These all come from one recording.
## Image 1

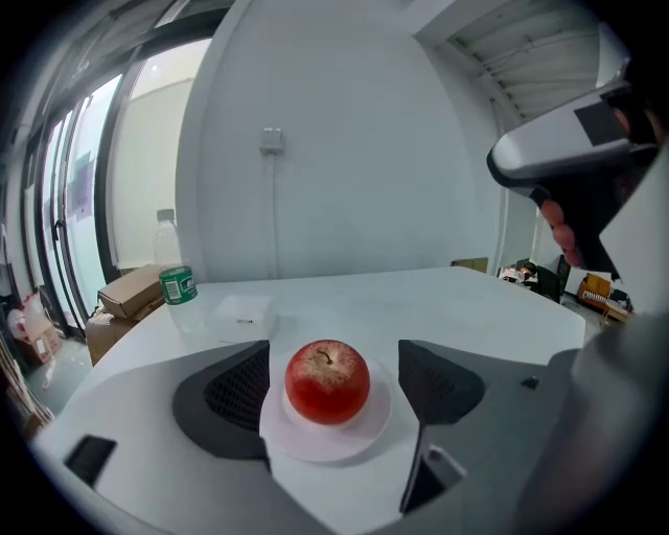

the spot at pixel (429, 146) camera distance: 25.5 inches
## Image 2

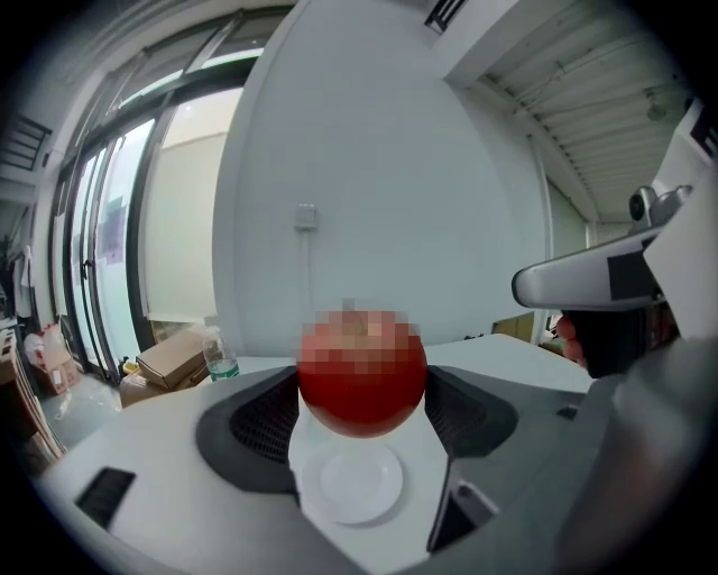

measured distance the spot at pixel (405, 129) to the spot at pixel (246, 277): 38.1 inches
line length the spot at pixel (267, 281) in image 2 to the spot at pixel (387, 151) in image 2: 29.2 inches
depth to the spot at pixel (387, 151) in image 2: 24.6 inches
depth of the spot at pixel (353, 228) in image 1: 25.5 inches
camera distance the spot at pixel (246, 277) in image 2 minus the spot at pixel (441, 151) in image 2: -4.5 inches
